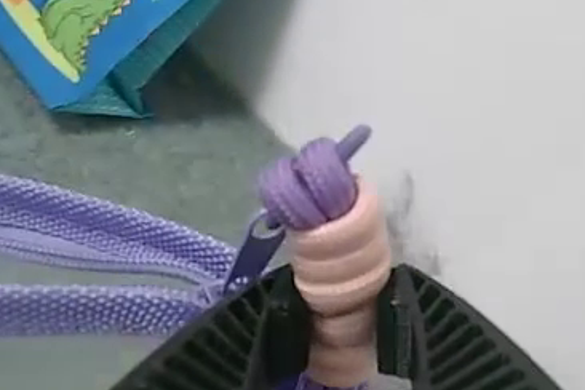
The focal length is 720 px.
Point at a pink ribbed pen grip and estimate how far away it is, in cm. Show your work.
Position in the image: (342, 256)
Edges: (301, 292), (385, 280)
Apparent size = sqrt((385 - 301)^2 + (292 - 280)^2) = 85 px
Actual size ≈ 1.4 cm
Distance = focal length * actual size / apparent size = 720 * 1.4 / 85 = 11.9 cm
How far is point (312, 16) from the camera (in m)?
0.537
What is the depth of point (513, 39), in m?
0.440
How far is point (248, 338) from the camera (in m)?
0.103
